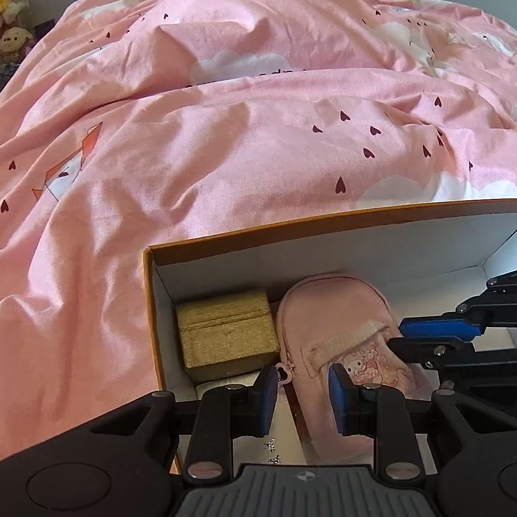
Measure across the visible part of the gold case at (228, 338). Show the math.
Actual size ≈ 5.1 cm
Edge pixels: (220, 296), (235, 375)
Size in pixels = √((235 − 220)² + (375 − 296)²) = 80 px
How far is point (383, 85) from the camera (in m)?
0.37
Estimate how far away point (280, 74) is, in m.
0.37
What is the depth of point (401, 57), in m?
0.42
